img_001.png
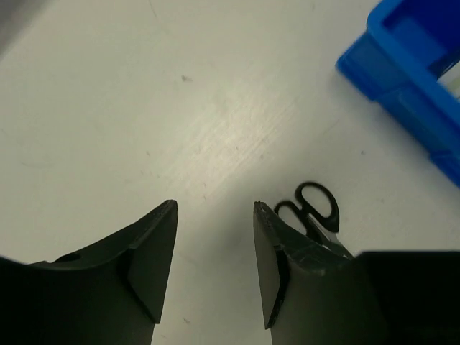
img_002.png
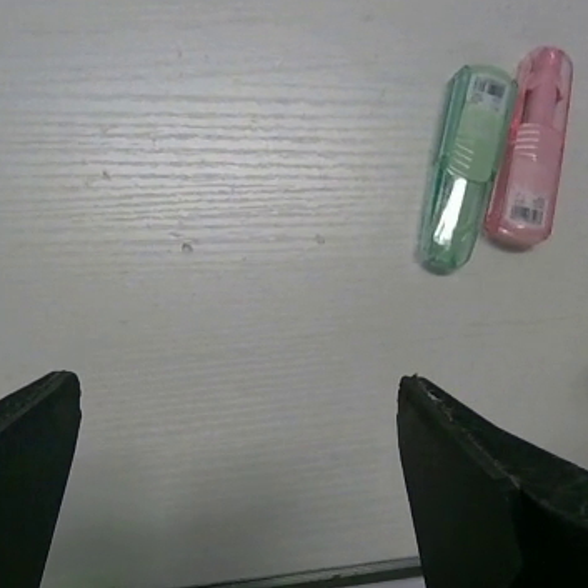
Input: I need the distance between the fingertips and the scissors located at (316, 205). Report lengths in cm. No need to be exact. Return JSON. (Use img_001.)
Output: {"result_cm": 17}
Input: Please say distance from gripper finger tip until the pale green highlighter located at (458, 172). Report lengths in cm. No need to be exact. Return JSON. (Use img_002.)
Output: {"result_cm": 16}
